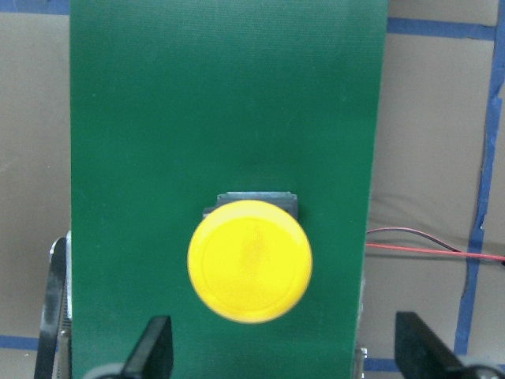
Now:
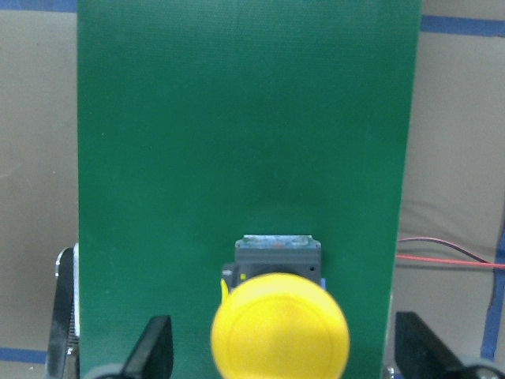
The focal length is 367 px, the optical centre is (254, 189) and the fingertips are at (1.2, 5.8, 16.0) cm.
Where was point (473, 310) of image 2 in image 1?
[448, 298]
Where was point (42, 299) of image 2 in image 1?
[36, 288]
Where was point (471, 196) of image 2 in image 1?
[444, 188]
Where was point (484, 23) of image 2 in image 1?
[455, 25]
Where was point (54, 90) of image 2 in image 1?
[49, 88]
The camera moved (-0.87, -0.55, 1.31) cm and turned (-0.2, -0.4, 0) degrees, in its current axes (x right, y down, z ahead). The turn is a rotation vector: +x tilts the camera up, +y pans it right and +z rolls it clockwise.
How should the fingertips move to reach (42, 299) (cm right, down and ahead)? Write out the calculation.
Match in image 1: (36, 288)
Lens distortion: small
Without the rotation = (36, 288) rotated by (0.2, 0.4, 0) degrees = (40, 286)
Parallax in y = 286 − 299 = -13 px
Pixels from centre = 286 − 189 = 97 px
Depth = (focal length × move down − pixels from centre × move ahead) / parallax = (367 × (-0.55) − 97 × 1.31) / (-13) = (-201.85 − 127.07) / (-13) = -328.92 / (-13) = 25.3 cm
Right of the camera = (x − centre x) × depth / focal length = (42 − 254) × 25.3 / 367 = -14.6 cm
Down from the camera = (y − centre y) × depth / focal length = (299 − 189) × 25.3 / 367 = 7.6 cm
Offset = (right, down, depth) − fingertips = (-14.6, 7.6, 25.3) − (1.2, 5.8, 16.0) = (-15.8, 1.8, 9.3) cm
Is that point where the fingertips would close? no
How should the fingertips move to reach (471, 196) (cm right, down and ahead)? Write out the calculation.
Match in image 1: (444, 188)
Lens distortion: small
Without the rotation = (444, 188) rotated by (0.2, 0.4, 0) degrees = (447, 187)
Parallax in x = 447 − 471 = -24 px
Pixels from centre = 447 − 254 = 193 px
Depth = (focal length × move right − pixels from centre × move ahead) / parallax = (367 × (-0.87) − 193 × 1.31) / (-24) = (-319.29 − 252.83) / (-24) = -572.12 / (-24) = 23.8 cm
Right of the camera = (x − centre x) × depth / focal length = (471 − 254) × 23.8 / 367 = 14.1 cm
Down from the camera = (y − centre y) × depth / focal length = (196 − 189) × 23.8 / 367 = 0.5 cm
Offset = (right, down, depth) − fingertips = (14.1, 0.5, 23.8) − (1.2, 5.8, 16.0) = (12.9, -5.3, 7.8) cm
Is that point where the fingertips would close? no
